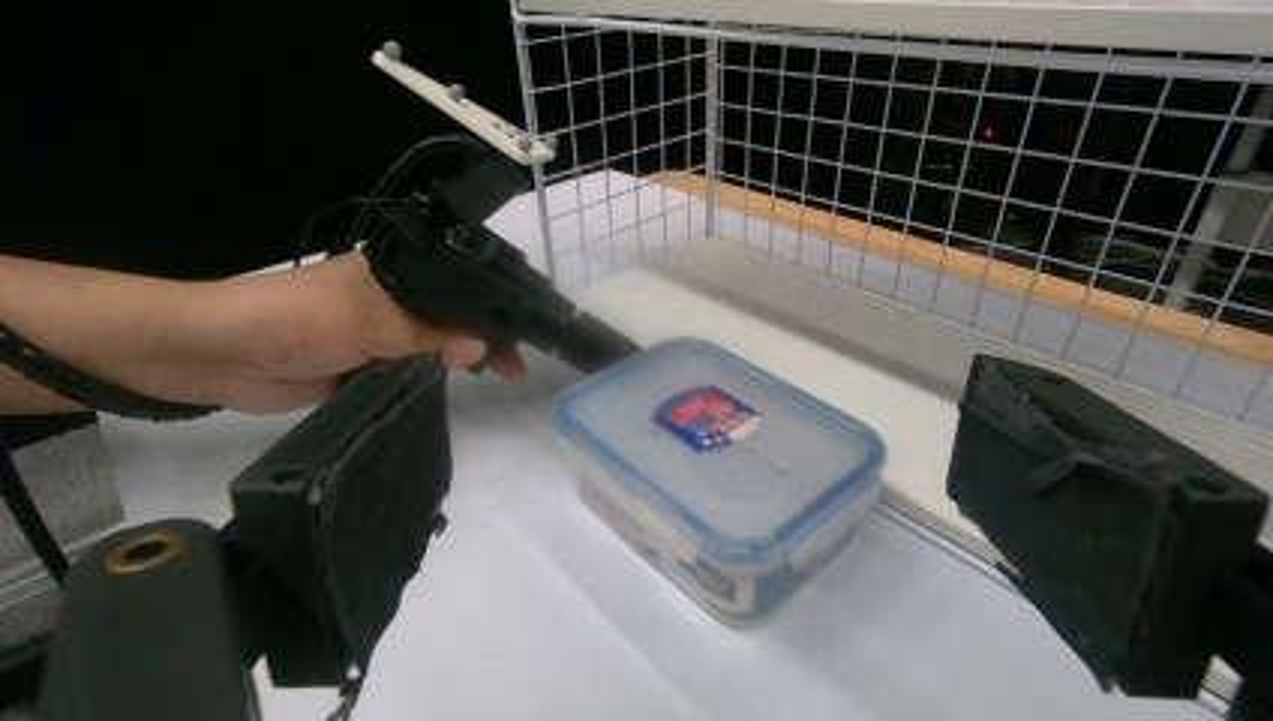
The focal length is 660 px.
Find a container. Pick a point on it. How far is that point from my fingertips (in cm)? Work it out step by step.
Where the fingertips would meet: pixel (687, 397), depth ≈ 11.2 cm
Container: pixel (722, 464), depth ≈ 24.5 cm
Forward = object depth - fingertip depth = 24.5 - 11.2 = 13.3 cm
Right of the fingertips ≈ 2.4 cm
Down from the fingertips ≈ 3.3 cm
Straight-line distance = sqrt(forward^2 + right^2 + down^2) = sqrt(13.3^2 + 2.4^2 + 3.3^2) = 13.9 cm
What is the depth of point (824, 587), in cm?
25.9
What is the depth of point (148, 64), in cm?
66.3
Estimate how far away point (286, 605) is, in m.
0.066
